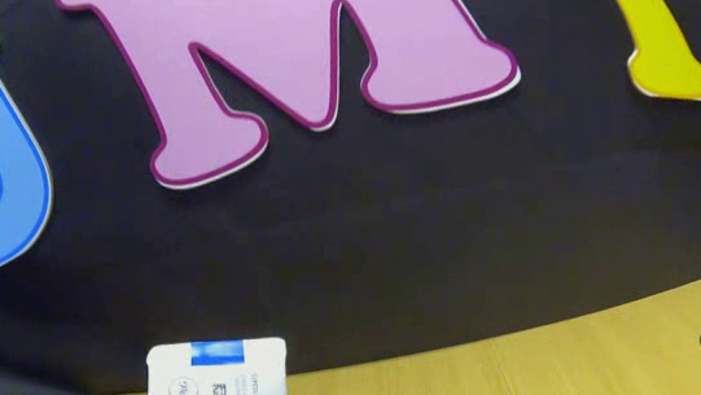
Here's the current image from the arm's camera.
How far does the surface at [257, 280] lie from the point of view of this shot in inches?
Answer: 16.9 inches.
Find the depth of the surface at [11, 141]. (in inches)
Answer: 13.4 inches.
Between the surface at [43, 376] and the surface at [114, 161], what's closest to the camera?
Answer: The surface at [114, 161].
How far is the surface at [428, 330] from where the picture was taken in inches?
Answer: 18.6 inches.
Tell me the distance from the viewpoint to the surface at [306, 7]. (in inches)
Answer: 13.3 inches.
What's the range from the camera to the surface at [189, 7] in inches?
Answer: 12.9 inches.
